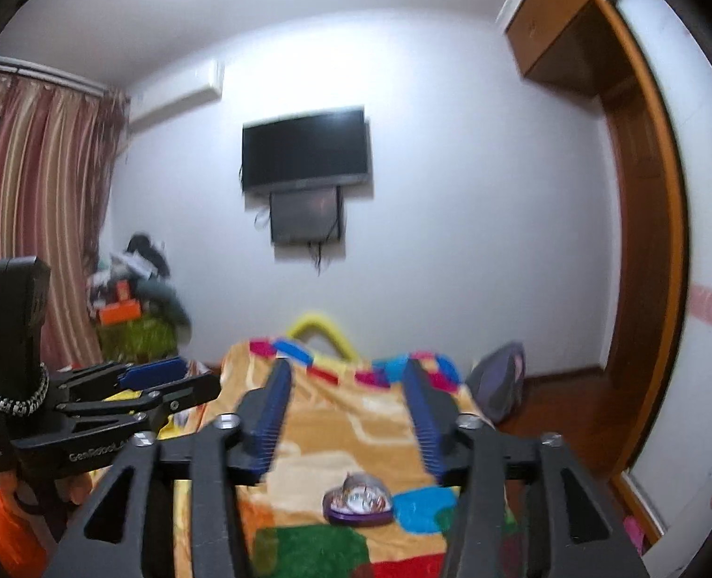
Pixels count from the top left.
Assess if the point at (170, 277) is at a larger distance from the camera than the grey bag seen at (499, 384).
Yes
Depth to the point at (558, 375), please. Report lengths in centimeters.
About 159.8 cm
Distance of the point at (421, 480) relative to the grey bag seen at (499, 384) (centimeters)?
About 115.3 cm
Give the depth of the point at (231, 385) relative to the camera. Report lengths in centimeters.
About 78.0 cm
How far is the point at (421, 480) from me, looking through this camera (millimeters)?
About 394 mm
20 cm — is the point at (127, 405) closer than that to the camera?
Yes
